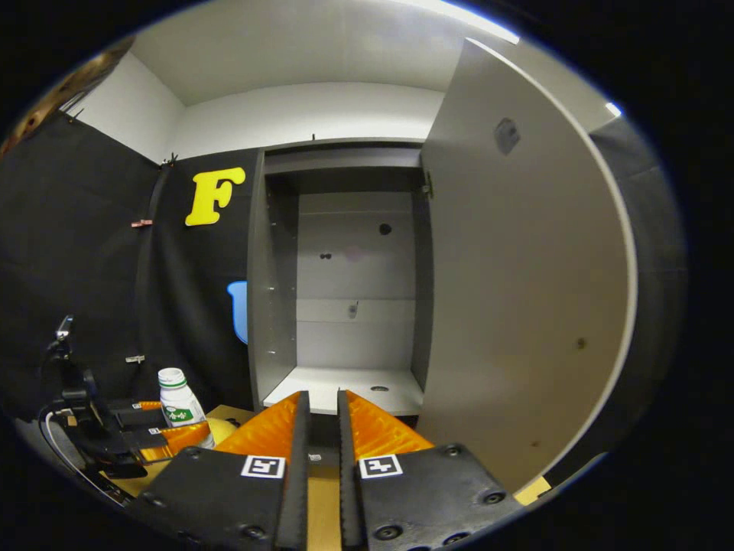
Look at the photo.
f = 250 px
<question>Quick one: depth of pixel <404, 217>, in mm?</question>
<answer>About 700 mm</answer>
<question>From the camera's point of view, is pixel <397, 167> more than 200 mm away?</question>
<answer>Yep</answer>
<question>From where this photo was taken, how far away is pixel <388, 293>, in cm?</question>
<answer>About 67.6 cm</answer>
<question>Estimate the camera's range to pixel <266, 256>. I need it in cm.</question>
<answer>About 46.7 cm</answer>
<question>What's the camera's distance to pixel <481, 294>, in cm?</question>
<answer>About 25.6 cm</answer>
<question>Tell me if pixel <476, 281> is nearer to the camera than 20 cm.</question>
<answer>Nope</answer>
